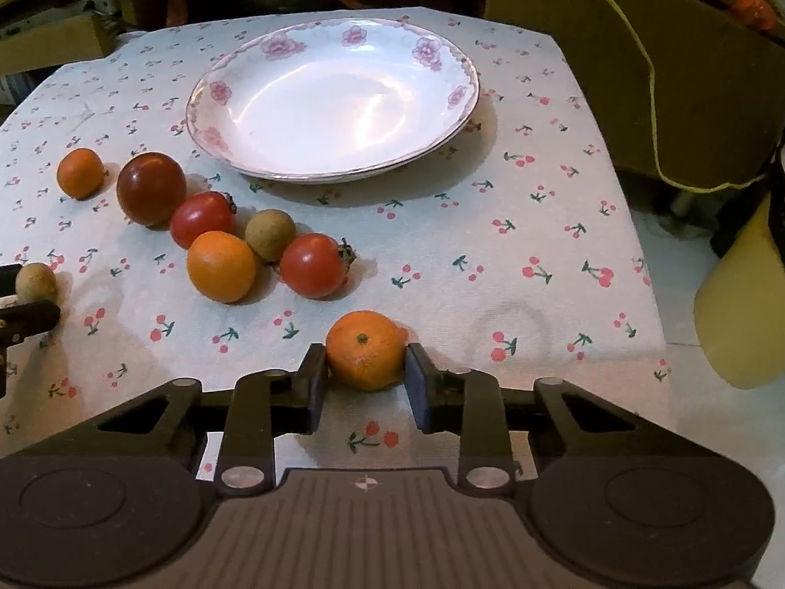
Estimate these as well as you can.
Operator: How far does the camera sit from the bright red tomato at column 313, row 264?
Options: 779 mm | 1648 mm | 369 mm | 174 mm
Robot: 174 mm
Operator: How far does the camera sit from the white floral plate at column 326, row 99?
Options: 559 mm | 269 mm | 62 mm | 130 mm
Robot: 269 mm
Operator: I'm about to grab the bright red tomato at column 313, row 264. How wide is it in mm?
Robot: 28 mm
